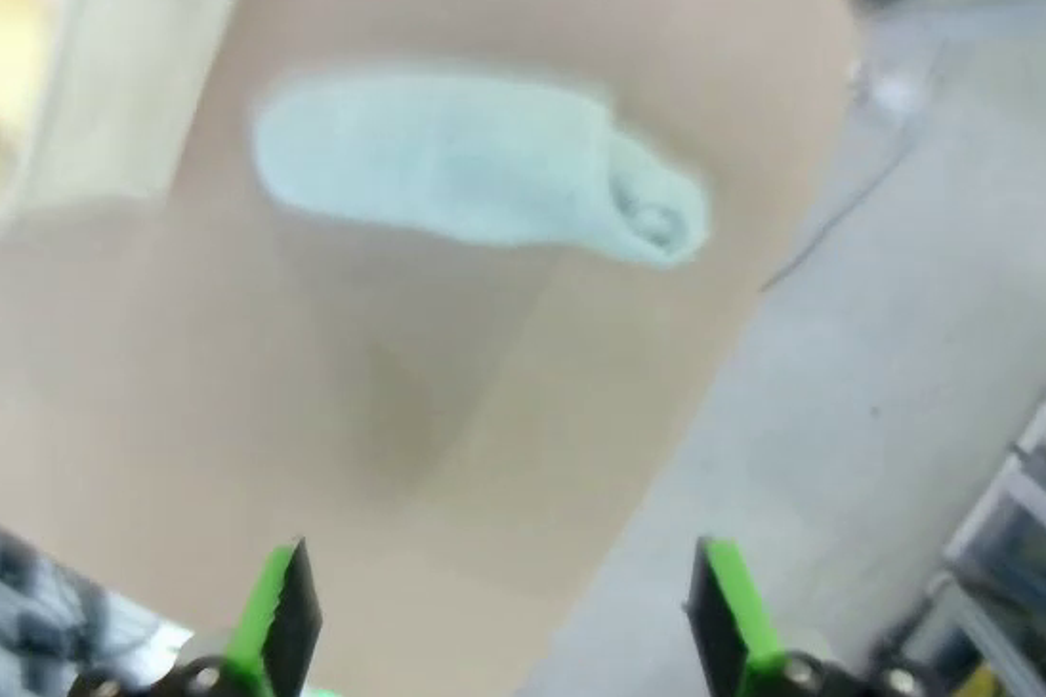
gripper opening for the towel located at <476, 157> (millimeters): 92
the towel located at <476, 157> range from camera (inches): 14
